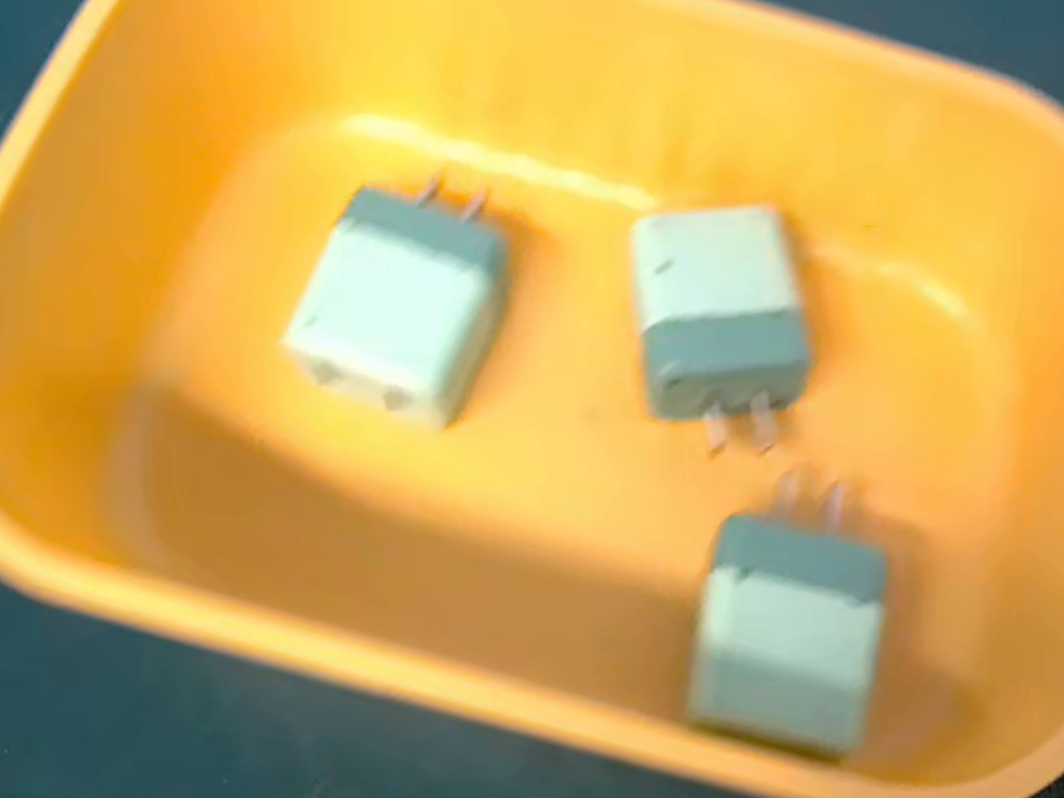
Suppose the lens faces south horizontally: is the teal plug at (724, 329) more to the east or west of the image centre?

West

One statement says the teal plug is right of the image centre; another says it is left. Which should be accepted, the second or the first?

The first

